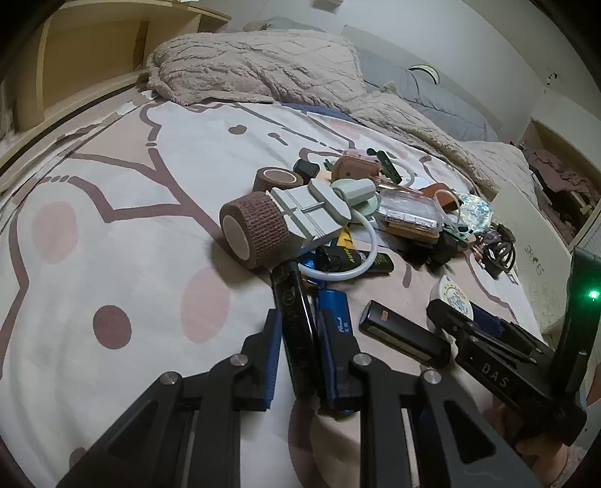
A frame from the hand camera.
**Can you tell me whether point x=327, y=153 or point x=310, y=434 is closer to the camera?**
That's point x=310, y=434.

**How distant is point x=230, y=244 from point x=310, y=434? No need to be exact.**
Looks like 12 cm.

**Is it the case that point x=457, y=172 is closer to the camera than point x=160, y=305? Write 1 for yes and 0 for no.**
0

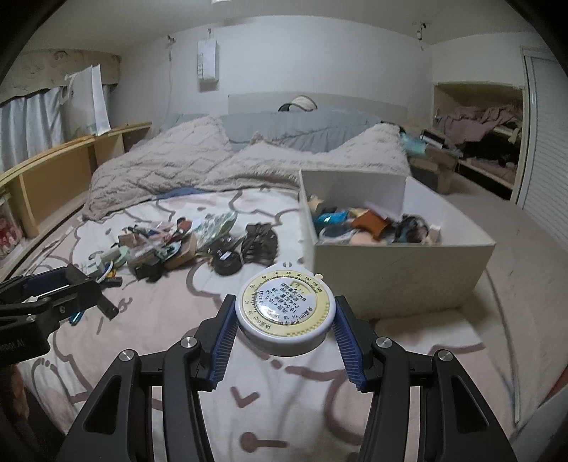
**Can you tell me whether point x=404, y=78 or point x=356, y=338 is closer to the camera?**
That's point x=356, y=338.

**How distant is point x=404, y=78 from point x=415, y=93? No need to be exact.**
Looks like 13 cm.

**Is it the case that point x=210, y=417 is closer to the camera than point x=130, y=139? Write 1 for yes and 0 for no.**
1

